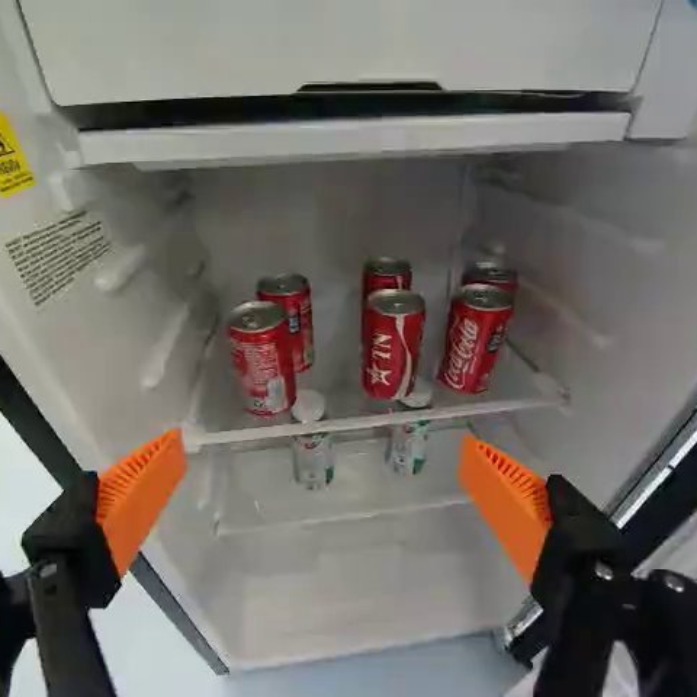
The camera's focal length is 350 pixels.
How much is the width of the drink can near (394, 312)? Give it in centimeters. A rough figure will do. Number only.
5
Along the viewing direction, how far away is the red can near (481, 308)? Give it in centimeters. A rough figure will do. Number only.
31
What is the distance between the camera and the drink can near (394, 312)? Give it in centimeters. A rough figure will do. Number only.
31
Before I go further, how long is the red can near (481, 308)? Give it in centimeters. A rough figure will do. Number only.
11
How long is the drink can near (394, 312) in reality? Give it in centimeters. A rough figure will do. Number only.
11
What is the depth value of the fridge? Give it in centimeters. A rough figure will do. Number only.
21
